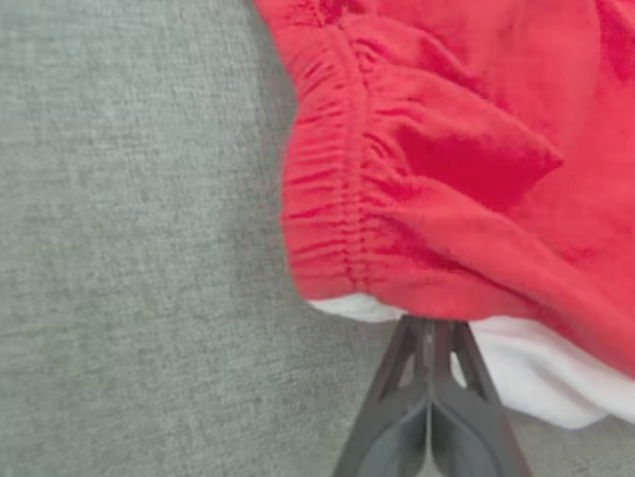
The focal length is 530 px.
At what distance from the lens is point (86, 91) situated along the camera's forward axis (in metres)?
0.13

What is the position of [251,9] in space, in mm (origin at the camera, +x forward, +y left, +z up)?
(149, 17, 62)

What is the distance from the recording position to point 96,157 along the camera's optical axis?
130 mm

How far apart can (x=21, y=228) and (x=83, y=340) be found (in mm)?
27

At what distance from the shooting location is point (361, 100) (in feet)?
0.39

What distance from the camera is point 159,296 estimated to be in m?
0.12

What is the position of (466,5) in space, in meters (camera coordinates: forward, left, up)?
(0.143, -0.041, 0.065)

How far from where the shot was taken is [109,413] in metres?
0.12

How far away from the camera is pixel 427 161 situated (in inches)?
4.89

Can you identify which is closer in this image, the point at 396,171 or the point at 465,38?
the point at 396,171

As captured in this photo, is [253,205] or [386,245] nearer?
[386,245]

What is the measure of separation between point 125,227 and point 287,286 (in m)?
0.04

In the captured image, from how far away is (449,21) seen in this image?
14.1 cm

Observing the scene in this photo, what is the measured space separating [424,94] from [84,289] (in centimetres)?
8.7

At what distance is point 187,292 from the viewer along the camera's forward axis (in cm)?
12.6

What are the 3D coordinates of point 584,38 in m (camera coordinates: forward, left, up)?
(0.155, -0.084, 0.064)

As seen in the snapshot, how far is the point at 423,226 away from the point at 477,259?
1.4 cm

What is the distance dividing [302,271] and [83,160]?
56 millimetres

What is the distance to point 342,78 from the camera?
0.12 meters

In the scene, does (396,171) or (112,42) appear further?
(112,42)
